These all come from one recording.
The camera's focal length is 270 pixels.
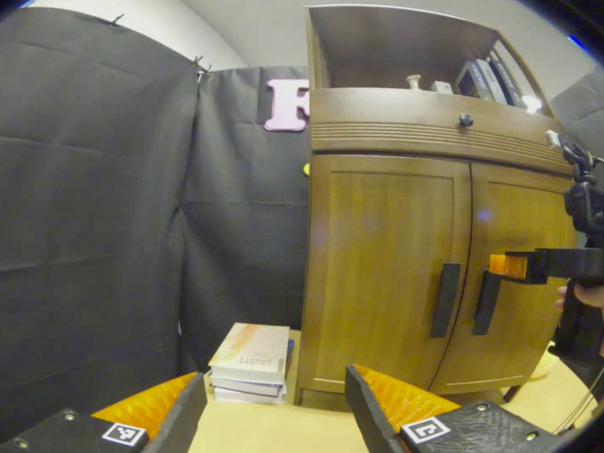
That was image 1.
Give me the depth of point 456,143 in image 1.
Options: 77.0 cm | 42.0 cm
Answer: 42.0 cm
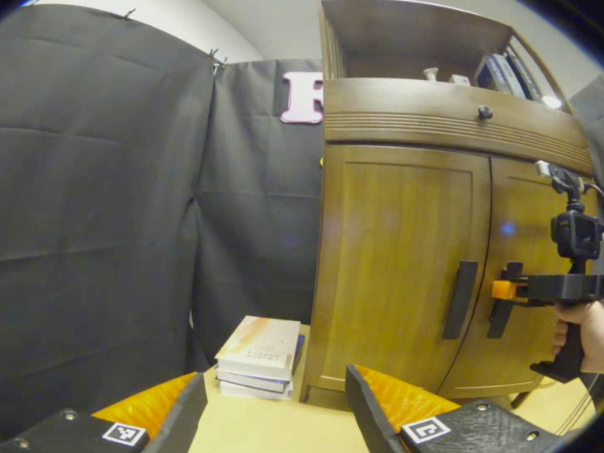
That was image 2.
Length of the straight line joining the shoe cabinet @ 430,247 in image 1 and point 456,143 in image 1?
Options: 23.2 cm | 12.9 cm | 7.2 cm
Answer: 23.2 cm
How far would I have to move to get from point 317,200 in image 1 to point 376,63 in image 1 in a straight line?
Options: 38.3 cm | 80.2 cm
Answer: 80.2 cm
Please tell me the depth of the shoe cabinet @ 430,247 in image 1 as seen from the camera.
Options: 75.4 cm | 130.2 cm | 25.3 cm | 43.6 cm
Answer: 43.6 cm
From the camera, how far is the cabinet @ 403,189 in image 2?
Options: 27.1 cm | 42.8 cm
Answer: 42.8 cm
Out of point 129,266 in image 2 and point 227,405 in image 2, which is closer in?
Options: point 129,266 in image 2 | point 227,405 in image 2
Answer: point 227,405 in image 2
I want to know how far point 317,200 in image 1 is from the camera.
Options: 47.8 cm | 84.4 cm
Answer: 47.8 cm
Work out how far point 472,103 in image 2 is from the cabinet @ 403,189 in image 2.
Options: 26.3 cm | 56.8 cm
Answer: 26.3 cm
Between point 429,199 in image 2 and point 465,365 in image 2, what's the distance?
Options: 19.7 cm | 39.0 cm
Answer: 39.0 cm
